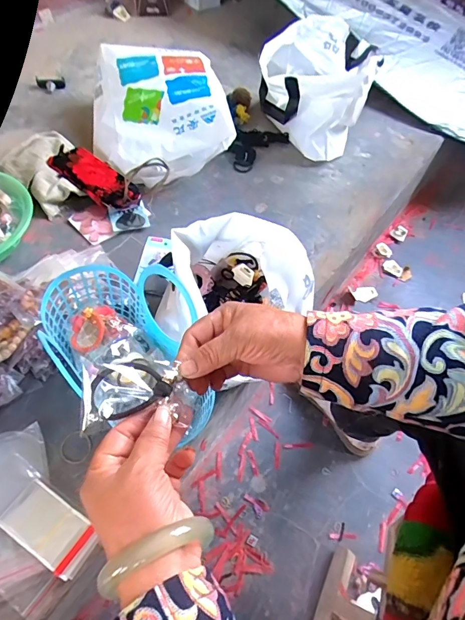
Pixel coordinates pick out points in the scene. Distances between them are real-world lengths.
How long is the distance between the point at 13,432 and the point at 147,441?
0.396 m

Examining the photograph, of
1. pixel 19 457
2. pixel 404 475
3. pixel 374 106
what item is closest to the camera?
pixel 19 457

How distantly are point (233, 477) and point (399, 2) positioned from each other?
63.78 inches

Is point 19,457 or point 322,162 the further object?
point 322,162

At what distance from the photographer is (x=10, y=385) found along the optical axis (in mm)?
574

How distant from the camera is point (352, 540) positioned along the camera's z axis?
2.325 feet

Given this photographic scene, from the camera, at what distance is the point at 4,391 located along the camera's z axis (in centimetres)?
56.7

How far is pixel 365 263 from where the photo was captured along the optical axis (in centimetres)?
106.8

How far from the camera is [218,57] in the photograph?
4.153ft

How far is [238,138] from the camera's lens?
992 millimetres

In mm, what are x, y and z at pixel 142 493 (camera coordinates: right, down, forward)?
(-56, 114, 247)

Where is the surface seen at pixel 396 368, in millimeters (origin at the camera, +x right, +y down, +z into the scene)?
(127, 45, 308)

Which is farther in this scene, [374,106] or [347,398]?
[374,106]

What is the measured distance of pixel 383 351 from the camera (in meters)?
0.311

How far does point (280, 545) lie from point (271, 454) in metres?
0.153

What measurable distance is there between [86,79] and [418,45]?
101.1cm

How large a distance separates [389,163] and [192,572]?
104.1 cm

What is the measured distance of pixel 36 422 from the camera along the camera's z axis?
580 millimetres

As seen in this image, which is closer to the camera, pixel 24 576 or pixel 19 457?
pixel 24 576

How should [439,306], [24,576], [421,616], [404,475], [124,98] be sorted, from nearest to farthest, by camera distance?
[421,616]
[24,576]
[404,475]
[124,98]
[439,306]

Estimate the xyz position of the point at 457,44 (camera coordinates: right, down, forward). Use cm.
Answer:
(71.0, -83.8, 125.5)

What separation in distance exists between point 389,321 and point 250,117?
0.889 metres

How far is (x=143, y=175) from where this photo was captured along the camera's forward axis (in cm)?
86.4
